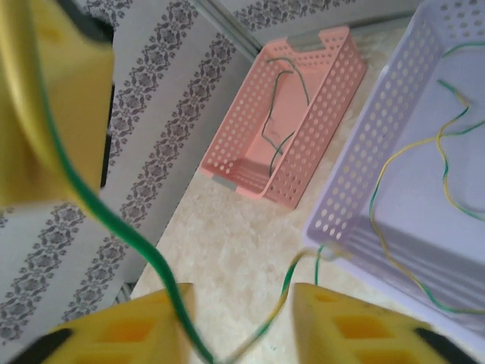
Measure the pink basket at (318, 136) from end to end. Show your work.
Real size: about 29.6 cm
Edges: (243, 194), (328, 29)
Apparent size = sqrt((328 - 243)^2 + (194 - 29)^2) = 186 px
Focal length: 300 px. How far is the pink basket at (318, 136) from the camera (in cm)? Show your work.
Depth = focal length * real size / apparent size = 300 * 29.6 / 186 = 47.7 cm
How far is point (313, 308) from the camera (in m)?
0.073
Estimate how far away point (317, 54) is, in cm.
52.9
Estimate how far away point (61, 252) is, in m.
0.690
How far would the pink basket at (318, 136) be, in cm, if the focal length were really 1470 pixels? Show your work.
Depth = focal length * real size / apparent size = 1470 * 29.6 / 186 = 233.9 cm
